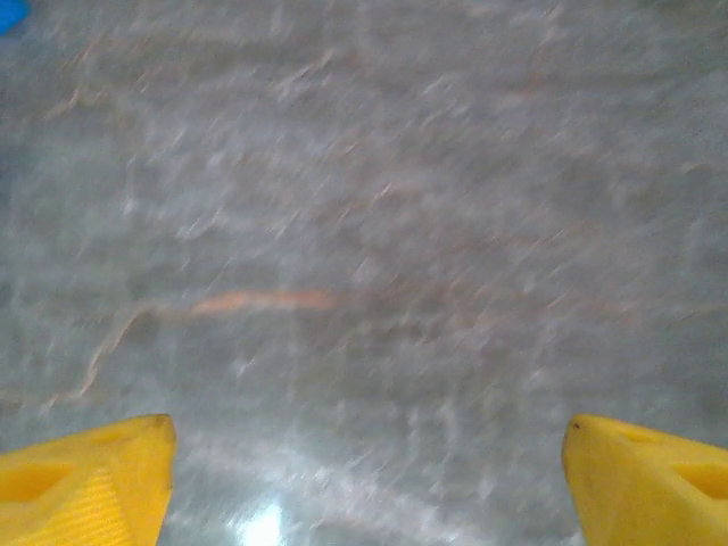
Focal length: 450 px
the surface at 505,68 camera distance ... 6.7 inches.
farthest of the surface at 130,511 and the surface at 11,154 ... The surface at 11,154.
point-to-point distance the surface at 453,473–the surface at 505,68 ... 6.0 inches.
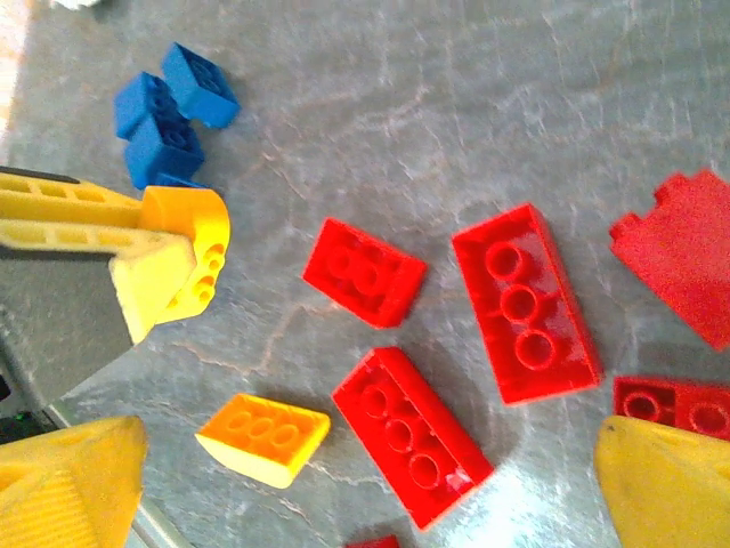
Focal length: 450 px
the surface at 508,371 camera distance ... 6.1 inches.
farthest of the surface at 521,276 and the surface at 54,33 ... The surface at 54,33.
point-to-point distance the surface at 521,276–the surface at 326,454 ... 5.2 inches.
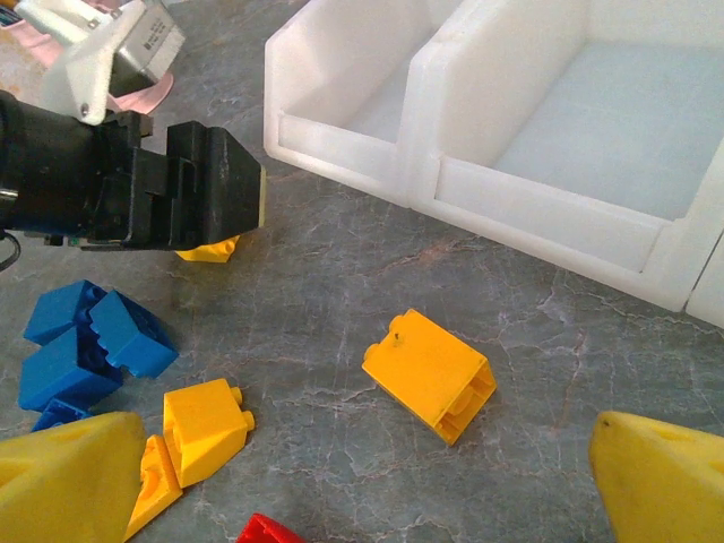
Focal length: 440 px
the surface at 86,145 camera distance ... 7.6 inches.
farthest of the surface at 682,82 and the surface at 701,265 ... The surface at 682,82.
point-to-point distance the surface at 354,200–the surface at 682,82 ... 7.5 inches.
